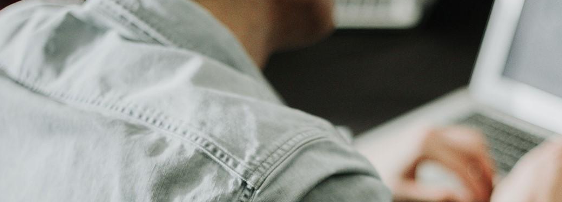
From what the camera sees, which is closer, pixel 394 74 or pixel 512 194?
pixel 512 194

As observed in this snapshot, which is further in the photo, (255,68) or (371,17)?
(371,17)

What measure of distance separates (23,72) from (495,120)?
0.64m

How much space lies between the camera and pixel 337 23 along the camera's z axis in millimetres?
1271

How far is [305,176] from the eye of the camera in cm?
52

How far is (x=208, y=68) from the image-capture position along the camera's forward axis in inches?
23.6

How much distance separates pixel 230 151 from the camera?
1.72ft

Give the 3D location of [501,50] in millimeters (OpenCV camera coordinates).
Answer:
(301, -69, 1011)

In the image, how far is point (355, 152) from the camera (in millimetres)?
587

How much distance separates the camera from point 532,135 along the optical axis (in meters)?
0.97

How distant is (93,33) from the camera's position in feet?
2.14

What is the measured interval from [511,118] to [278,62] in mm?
378

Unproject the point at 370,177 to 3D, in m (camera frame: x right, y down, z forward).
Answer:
(0.07, 0.06, 0.57)

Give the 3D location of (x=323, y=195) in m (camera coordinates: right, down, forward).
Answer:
(0.03, 0.07, 0.52)

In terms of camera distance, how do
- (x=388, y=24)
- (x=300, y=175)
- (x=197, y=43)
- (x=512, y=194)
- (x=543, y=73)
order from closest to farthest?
1. (x=300, y=175)
2. (x=197, y=43)
3. (x=512, y=194)
4. (x=543, y=73)
5. (x=388, y=24)

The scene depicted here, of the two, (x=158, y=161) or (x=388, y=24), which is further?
(x=388, y=24)

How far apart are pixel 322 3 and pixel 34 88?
1.07 feet

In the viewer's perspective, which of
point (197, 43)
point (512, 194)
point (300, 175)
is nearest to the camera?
point (300, 175)

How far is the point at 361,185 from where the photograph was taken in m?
0.55

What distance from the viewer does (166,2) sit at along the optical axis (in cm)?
64

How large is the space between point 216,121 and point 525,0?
23.7 inches

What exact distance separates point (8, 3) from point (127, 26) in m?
0.39

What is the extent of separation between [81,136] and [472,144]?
1.61 ft
